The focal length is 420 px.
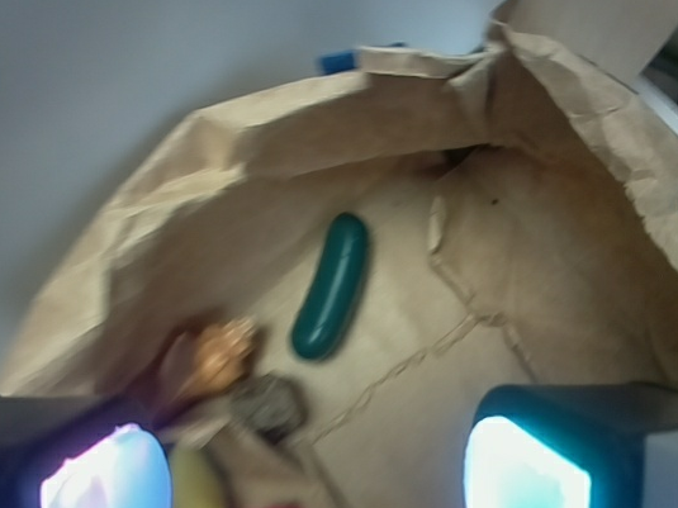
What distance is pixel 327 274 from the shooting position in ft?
0.650

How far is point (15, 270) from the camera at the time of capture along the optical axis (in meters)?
0.149

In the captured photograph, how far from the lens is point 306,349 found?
0.188 m

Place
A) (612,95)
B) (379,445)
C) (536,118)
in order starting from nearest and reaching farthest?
(612,95), (536,118), (379,445)

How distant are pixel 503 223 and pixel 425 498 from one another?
13.7 centimetres

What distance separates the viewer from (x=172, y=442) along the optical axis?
0.158 m

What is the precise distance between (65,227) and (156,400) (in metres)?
0.093

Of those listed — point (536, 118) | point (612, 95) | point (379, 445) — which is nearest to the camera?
point (612, 95)

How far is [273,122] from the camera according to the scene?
132 mm

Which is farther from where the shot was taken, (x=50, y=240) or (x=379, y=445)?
(x=379, y=445)

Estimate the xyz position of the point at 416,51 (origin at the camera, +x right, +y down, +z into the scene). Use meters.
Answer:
(0.020, -0.052, 0.111)

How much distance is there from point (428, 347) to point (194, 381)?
0.364 ft

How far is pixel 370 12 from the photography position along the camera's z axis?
0.601 ft

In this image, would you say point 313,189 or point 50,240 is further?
point 313,189

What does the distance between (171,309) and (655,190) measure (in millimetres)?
187

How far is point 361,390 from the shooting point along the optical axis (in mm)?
197

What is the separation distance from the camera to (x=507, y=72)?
0.397 feet

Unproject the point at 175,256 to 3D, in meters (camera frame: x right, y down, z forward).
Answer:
(-0.071, 0.001, 0.177)

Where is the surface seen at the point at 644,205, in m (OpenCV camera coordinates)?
(0.081, -0.013, 0.112)

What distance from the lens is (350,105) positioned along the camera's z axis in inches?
5.61

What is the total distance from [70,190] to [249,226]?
0.261 ft

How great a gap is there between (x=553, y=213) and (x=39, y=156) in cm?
22.2
